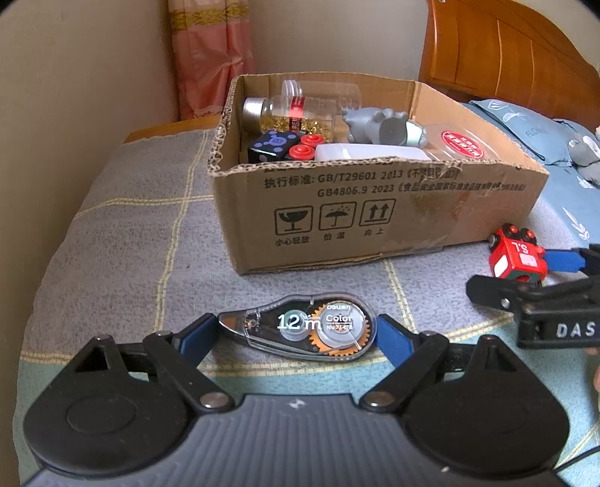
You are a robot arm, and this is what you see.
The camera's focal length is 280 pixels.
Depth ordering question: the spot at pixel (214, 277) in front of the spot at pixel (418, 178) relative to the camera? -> No.
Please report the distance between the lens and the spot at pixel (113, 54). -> 32.2 centimetres.
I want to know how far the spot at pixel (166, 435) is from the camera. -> 4.4 centimetres.
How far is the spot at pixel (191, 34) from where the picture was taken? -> 53.3 centimetres.
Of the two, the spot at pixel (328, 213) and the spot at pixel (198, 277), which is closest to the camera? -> The spot at pixel (328, 213).
